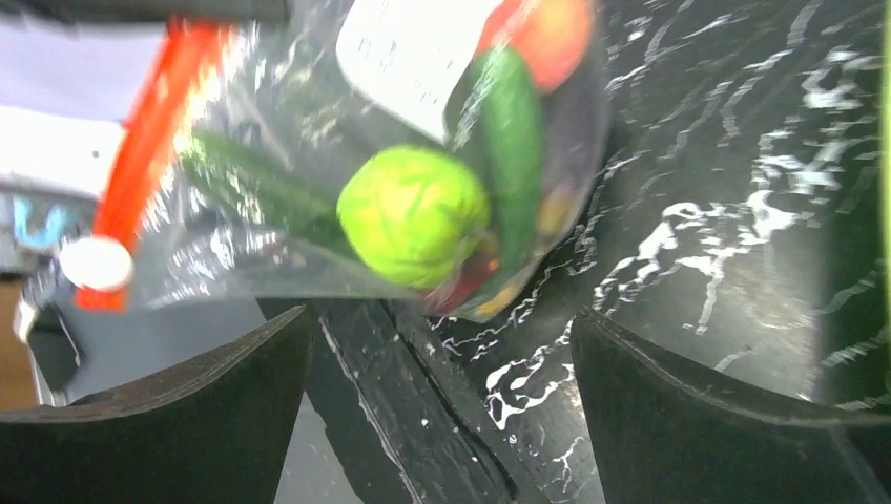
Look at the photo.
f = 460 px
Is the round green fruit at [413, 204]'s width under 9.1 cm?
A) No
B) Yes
B
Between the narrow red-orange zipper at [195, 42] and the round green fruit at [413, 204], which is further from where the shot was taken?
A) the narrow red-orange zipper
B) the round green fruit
B
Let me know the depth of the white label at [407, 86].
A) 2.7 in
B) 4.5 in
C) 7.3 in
C
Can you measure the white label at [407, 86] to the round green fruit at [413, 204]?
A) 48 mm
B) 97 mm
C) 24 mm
A
